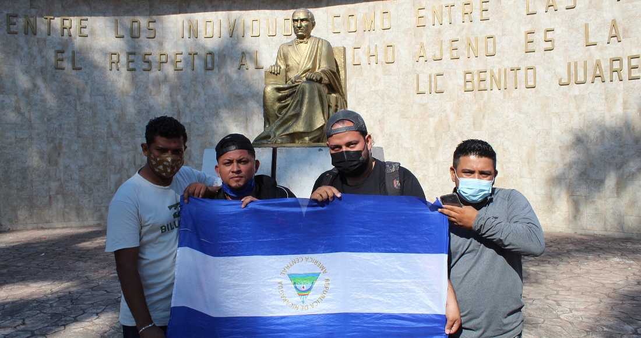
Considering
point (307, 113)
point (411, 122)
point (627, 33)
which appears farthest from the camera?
point (411, 122)

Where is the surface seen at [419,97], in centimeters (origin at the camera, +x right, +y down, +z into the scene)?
(193, -140, 924)

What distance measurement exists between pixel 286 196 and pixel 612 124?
7.38 meters

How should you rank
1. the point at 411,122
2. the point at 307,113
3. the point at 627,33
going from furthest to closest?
1. the point at 411,122
2. the point at 627,33
3. the point at 307,113

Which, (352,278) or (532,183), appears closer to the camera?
(352,278)

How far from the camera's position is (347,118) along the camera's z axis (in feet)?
6.91

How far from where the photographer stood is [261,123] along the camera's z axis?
9891 millimetres

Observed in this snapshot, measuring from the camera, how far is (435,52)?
9.09 m

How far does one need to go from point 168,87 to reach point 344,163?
28.2 ft

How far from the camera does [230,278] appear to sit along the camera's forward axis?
208cm

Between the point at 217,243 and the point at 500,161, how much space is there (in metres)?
7.60

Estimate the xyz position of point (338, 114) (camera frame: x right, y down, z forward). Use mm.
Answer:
(82, -245, 2133)

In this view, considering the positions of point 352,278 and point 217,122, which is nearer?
point 352,278

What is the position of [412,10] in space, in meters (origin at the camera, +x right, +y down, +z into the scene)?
(1.80, -3.09, 9.25)

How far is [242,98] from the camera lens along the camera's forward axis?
9.91 m

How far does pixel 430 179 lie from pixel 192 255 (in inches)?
303

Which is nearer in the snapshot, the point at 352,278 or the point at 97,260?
the point at 352,278

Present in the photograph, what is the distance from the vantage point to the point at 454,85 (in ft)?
29.5

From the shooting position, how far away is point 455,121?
8.99 m

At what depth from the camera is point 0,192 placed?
927cm

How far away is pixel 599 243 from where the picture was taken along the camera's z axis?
23.3ft

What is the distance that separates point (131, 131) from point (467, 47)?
6.81 m

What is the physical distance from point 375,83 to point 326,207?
25.3 feet
